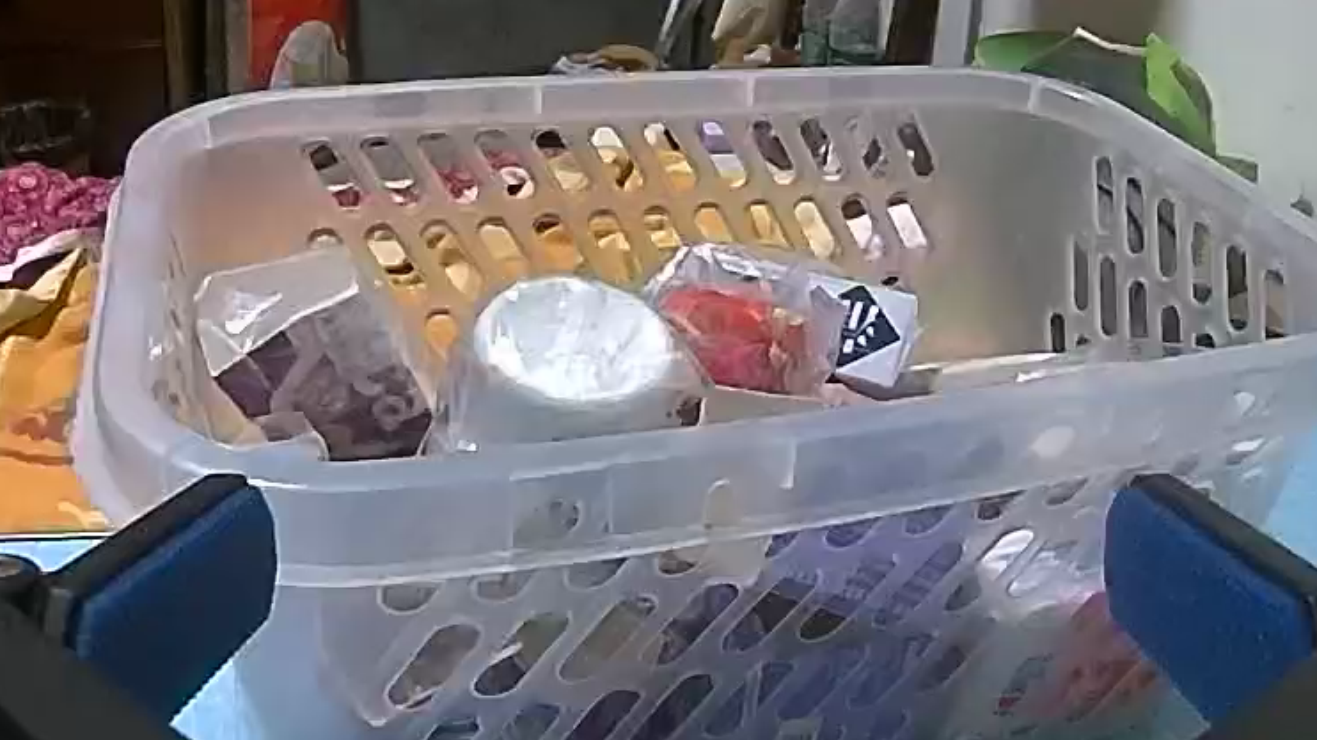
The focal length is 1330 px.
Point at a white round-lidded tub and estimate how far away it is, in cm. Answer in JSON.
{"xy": [574, 350], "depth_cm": 25.0}
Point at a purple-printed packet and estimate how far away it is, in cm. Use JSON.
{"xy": [307, 368], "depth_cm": 28.9}
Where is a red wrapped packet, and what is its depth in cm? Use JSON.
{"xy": [742, 323], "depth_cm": 29.1}
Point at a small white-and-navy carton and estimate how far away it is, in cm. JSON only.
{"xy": [867, 323], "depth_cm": 35.3}
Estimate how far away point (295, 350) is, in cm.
28.8
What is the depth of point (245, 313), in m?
0.295
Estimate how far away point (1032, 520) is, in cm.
25.8
